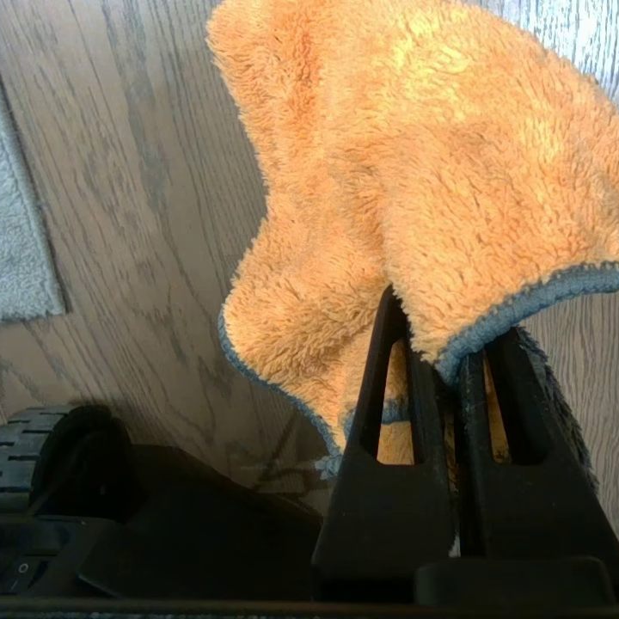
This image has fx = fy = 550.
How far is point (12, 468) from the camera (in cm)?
43.1
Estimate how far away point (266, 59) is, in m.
0.148
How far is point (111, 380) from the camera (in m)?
0.526
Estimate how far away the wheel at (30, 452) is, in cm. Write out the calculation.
Physical size ≈ 6.1 cm
Edges: (3, 424), (52, 475)
Size in pixels = √((52 − 3)² + (475 − 424)²) = 71 px
Distance from the camera = focal length × physical size ÷ size in pixels = 550 × 6.1 ÷ 71 = 47.3 cm
